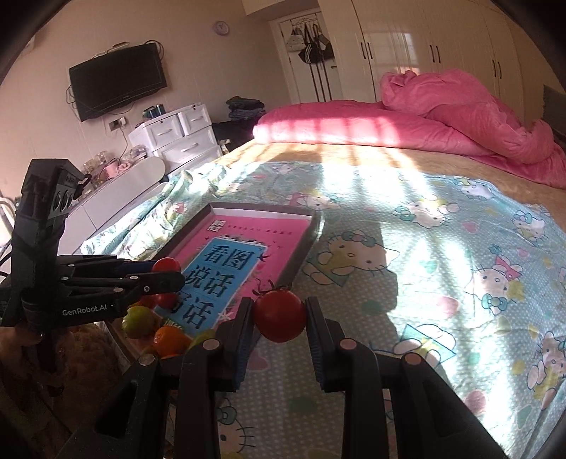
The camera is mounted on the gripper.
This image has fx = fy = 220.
From where the picture was taken, the spot at pixel column 160, row 208 is about 55.9 cm away.
Checking the bed sheet at column 424, row 282 against the spot at pixel column 148, row 135, the farther from the camera turns out to be the spot at pixel column 148, row 135.
The distance from the spot at pixel column 115, row 246 to the bed sheet at column 424, row 282 is 66.5 cm.
